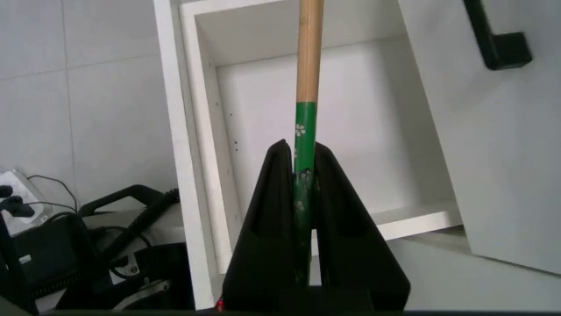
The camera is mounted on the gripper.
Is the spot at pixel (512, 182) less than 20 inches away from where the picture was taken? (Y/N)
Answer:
Y
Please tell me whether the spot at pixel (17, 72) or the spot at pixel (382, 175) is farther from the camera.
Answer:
the spot at pixel (17, 72)
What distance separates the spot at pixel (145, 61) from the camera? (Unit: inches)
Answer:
35.9 inches
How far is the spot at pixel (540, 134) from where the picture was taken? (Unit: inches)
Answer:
7.1 inches
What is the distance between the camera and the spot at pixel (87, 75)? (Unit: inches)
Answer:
36.8 inches
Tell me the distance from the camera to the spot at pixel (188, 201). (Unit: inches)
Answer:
11.2 inches
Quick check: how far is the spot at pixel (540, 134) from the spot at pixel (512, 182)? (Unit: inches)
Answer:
1.7 inches
